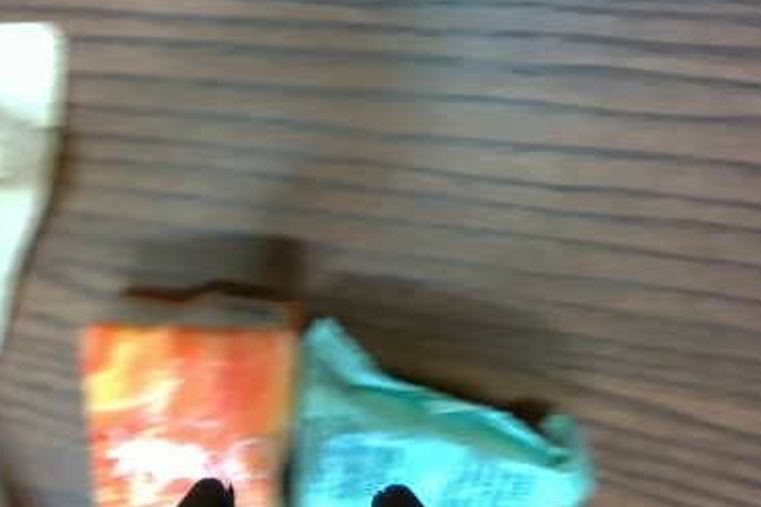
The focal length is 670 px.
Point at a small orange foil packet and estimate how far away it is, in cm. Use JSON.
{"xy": [189, 360], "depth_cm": 15.8}
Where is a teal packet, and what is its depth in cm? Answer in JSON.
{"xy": [501, 477], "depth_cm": 15.8}
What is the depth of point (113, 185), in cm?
17.8
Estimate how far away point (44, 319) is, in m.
0.190
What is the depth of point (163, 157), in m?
0.175
